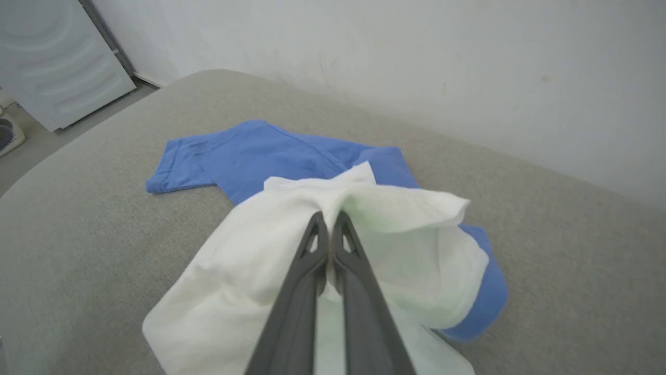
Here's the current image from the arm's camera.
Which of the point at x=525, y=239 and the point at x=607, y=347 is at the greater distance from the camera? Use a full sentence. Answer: Of the pair the point at x=525, y=239 and the point at x=607, y=347, the one farther out is the point at x=525, y=239.
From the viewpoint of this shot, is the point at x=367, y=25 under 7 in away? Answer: nope
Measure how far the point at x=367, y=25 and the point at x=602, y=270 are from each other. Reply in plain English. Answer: Straight-line distance, the point at x=367, y=25 to the point at x=602, y=270: 16.8 in.
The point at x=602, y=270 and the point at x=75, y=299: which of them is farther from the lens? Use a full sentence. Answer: Looking at the point at x=602, y=270 and the point at x=75, y=299, the one further back is the point at x=75, y=299.
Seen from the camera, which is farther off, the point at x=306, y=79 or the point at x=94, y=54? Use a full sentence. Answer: When the point at x=306, y=79 and the point at x=94, y=54 are compared by camera distance, the farther is the point at x=94, y=54.
